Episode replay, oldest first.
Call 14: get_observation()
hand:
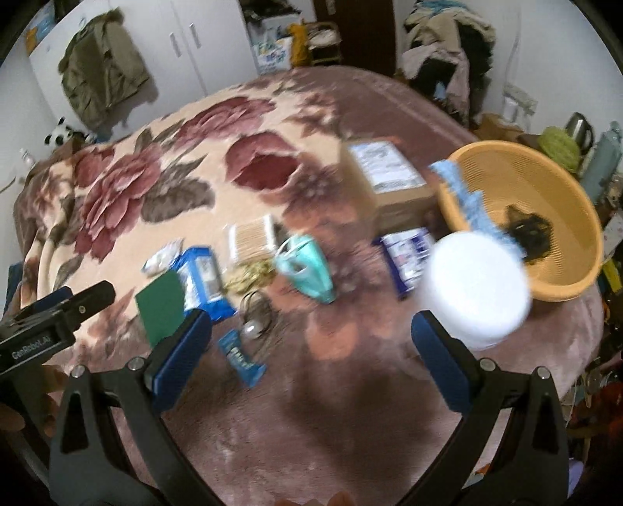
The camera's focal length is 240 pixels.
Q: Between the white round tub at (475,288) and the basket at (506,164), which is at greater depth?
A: the basket
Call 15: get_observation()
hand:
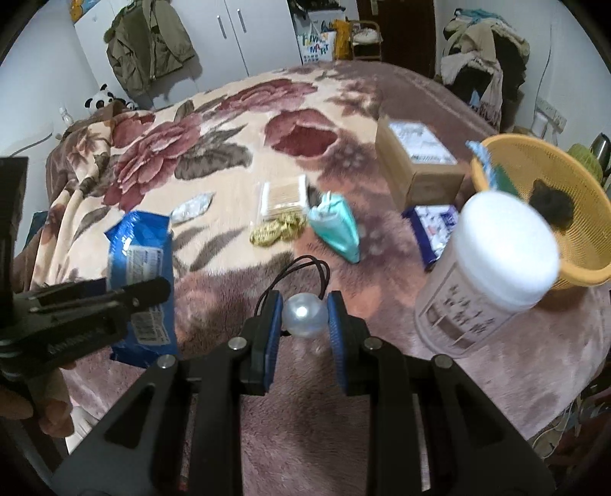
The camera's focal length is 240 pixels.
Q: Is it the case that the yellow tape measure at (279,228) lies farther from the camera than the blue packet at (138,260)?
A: yes
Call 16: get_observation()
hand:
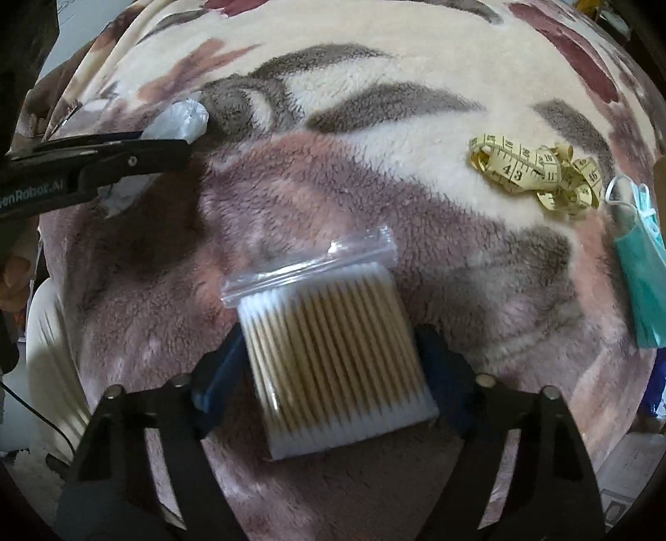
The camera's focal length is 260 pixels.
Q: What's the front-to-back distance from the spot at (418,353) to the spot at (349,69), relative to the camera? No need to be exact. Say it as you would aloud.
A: three centimetres
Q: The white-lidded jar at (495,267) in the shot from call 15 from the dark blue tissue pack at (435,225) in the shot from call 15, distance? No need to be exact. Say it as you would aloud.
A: seventeen centimetres
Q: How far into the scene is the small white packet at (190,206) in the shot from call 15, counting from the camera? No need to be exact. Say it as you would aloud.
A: thirty-nine centimetres
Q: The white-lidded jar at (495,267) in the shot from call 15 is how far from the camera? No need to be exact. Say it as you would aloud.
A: eleven centimetres
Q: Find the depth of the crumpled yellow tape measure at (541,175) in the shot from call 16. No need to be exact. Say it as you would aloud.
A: nine centimetres
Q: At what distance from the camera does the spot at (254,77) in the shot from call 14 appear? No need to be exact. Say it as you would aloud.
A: one hundred thirty-two centimetres
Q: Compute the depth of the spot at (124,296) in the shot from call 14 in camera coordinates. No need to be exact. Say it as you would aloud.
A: thirty-seven centimetres
